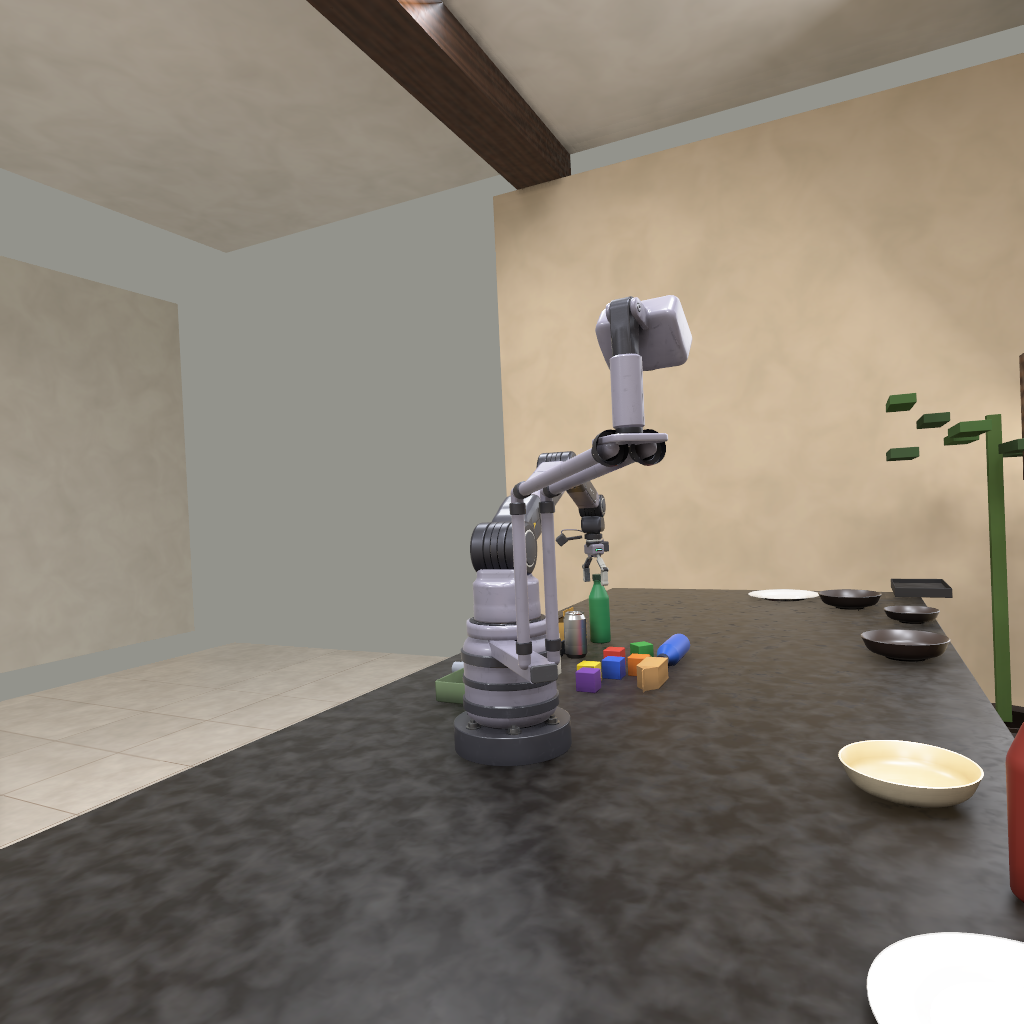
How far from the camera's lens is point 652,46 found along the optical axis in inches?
151.27

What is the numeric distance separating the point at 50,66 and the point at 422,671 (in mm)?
4216

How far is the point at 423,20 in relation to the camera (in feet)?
10.701

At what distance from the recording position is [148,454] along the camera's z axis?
7.515 m

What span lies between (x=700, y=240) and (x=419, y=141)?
2.052 metres

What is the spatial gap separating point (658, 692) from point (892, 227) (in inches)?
146.20

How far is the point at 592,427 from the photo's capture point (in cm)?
478.5

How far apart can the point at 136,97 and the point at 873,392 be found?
185.96 inches

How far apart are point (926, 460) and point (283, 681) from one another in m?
4.707

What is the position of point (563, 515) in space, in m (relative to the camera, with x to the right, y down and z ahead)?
(0.370, 0.025, 4.903)

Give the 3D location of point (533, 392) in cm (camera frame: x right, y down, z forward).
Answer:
(15.7, -87.1, 497.6)

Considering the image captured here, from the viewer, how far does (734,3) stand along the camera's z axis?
3.534 metres

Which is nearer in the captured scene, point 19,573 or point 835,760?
point 835,760

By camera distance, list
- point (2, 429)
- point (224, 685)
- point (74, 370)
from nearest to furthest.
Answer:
point (224, 685), point (2, 429), point (74, 370)

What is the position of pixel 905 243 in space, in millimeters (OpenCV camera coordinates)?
(2257, -1540, 3916)

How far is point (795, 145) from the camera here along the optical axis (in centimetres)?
415.4

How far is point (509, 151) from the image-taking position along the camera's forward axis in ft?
14.542

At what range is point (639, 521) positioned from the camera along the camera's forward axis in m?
4.658

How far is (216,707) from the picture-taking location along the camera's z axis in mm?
4725

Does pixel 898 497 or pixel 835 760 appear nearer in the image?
pixel 835 760

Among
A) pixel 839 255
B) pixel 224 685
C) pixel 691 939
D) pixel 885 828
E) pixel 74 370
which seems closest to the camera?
pixel 691 939

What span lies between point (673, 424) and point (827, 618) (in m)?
2.500

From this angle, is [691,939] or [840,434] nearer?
[691,939]
